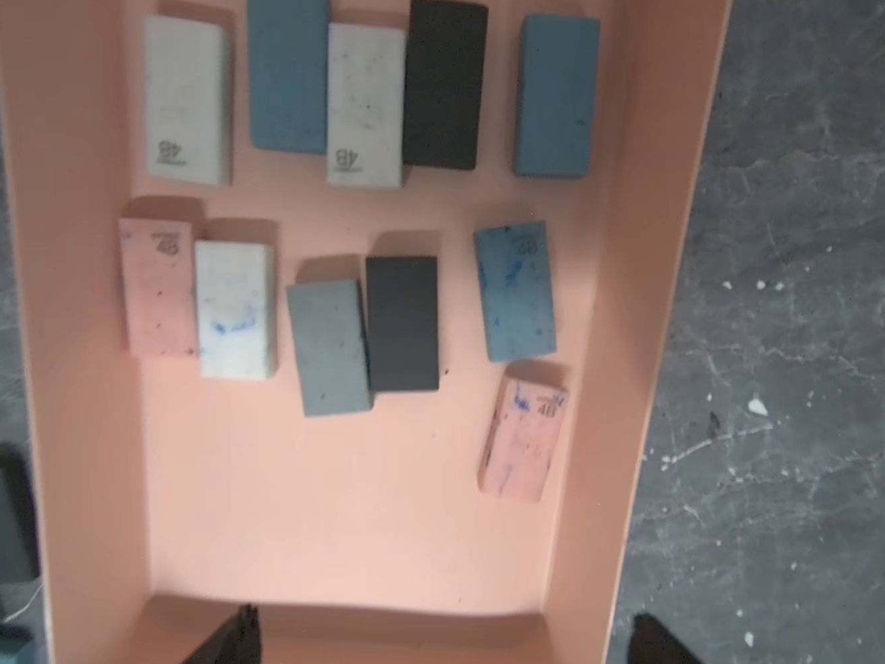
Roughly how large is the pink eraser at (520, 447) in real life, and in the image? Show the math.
True span ≈ 4.5 cm
Opposite edges: (507, 499), (537, 383)
Span in the image = √((537 − 507)² + (499 − 383)²) = 120 px
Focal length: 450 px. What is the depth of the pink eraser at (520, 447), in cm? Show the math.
Distance from the camera = focal length × true span ÷ span in the image = 450 × 4.5 ÷ 120 = 16.9 cm
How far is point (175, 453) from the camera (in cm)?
17.5
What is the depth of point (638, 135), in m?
0.152
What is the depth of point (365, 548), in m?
0.188
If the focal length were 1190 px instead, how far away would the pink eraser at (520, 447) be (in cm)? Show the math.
Distance from the camera = focal length × true span ÷ span in the image = 1190 × 4.5 ÷ 120 = 44.6 cm
